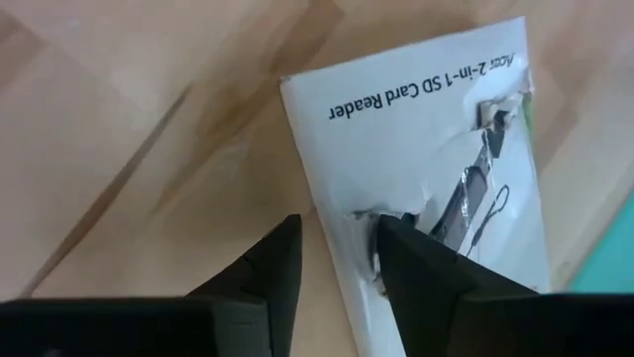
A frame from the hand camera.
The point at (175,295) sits eleven centimetres from the camera.
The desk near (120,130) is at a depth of nine centimetres.
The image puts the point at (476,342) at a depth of six centimetres.
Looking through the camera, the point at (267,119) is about ten centimetres away.
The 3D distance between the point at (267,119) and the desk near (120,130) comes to four centimetres.
